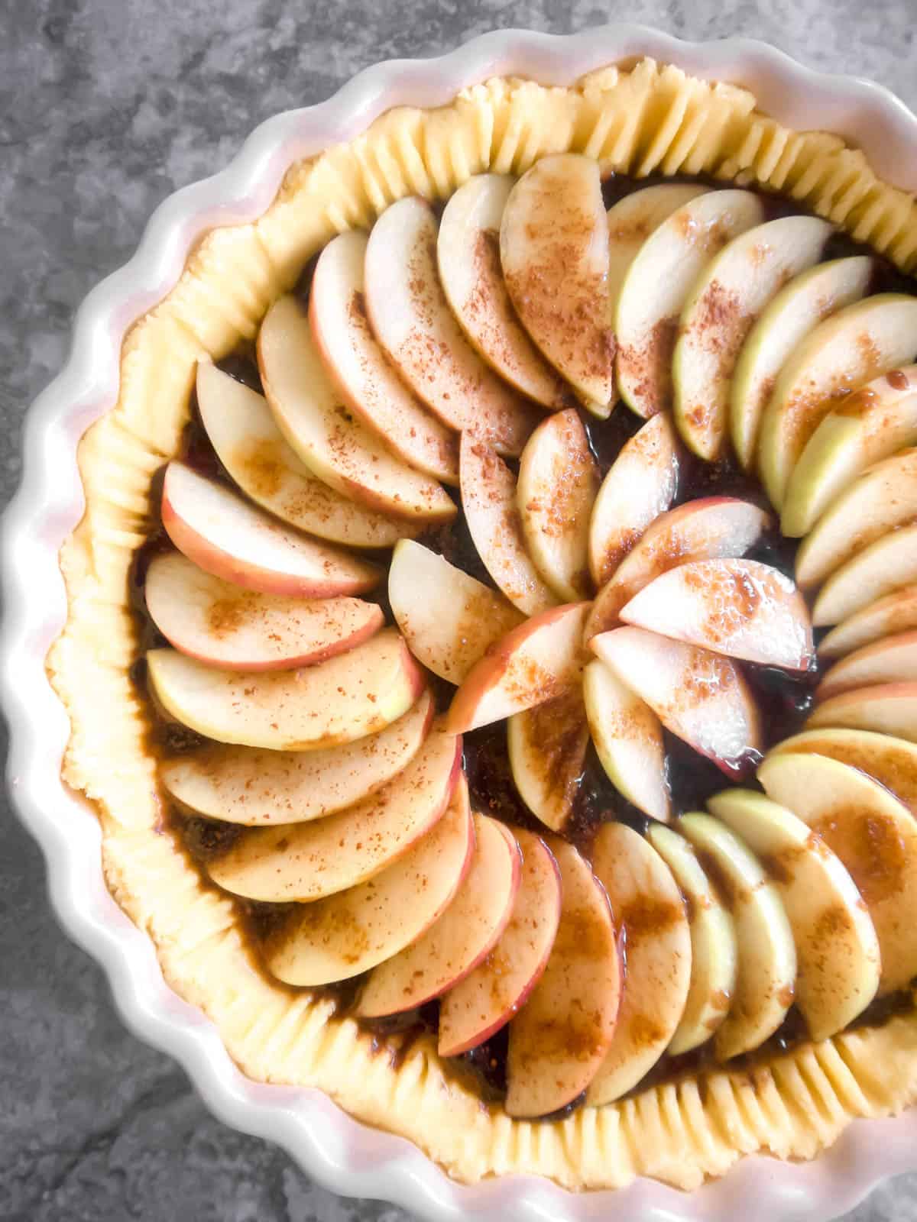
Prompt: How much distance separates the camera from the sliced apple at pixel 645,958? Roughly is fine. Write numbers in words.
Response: Four hundred eleven millimetres

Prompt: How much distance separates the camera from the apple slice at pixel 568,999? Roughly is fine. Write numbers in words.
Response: Four hundred eleven millimetres

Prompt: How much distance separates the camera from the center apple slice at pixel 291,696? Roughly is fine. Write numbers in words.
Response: Four hundred thirteen millimetres

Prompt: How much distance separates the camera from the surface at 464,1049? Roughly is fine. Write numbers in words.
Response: Four hundred nine millimetres

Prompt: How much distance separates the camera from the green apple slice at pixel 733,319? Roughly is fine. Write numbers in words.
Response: Four hundred thirty-four millimetres

